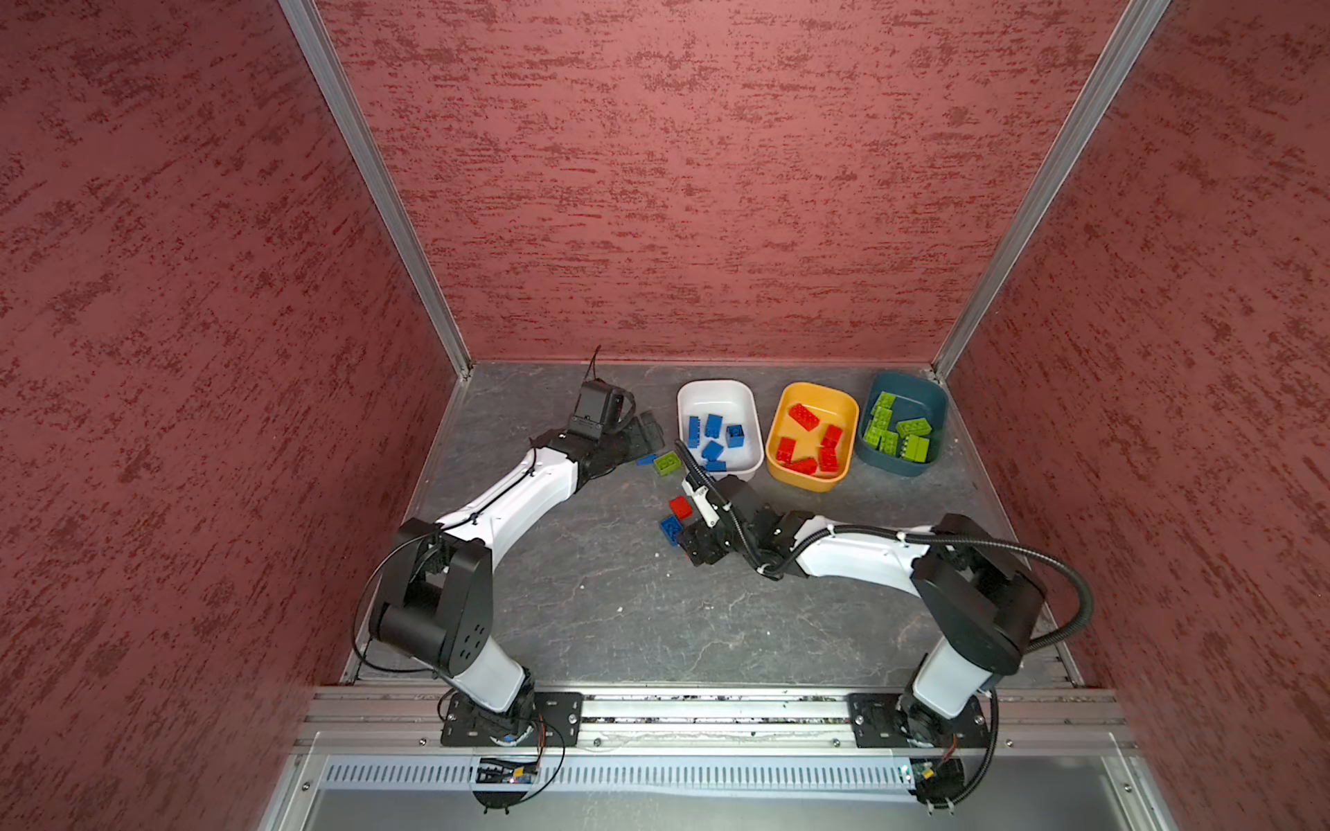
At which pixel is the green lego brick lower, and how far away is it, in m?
(881, 422), 1.081 m
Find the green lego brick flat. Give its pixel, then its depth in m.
(915, 426), 1.098 m
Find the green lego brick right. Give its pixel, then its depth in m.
(884, 410), 1.113 m
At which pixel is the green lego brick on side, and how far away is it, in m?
(916, 449), 1.044 m
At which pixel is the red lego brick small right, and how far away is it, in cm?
(800, 413), 112.1 cm
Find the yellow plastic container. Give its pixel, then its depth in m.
(812, 435), 1.097 m
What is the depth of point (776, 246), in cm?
101.9
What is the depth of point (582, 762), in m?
0.73
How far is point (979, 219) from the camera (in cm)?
97.9
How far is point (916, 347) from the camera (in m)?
1.24
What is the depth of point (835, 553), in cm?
59.4
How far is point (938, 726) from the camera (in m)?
0.66
